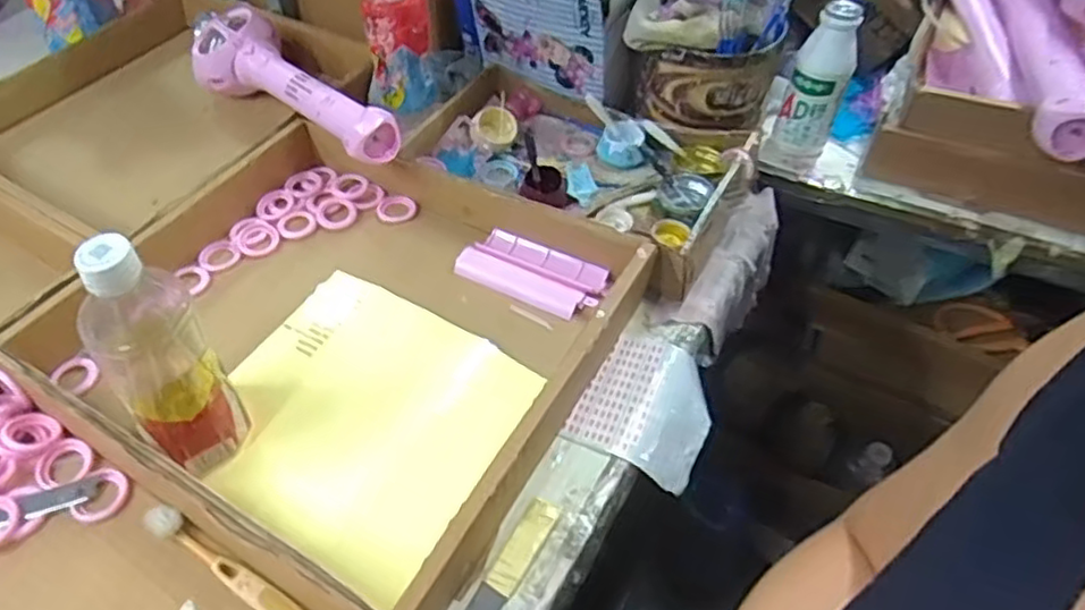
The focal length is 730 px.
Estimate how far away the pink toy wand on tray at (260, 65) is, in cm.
76.8
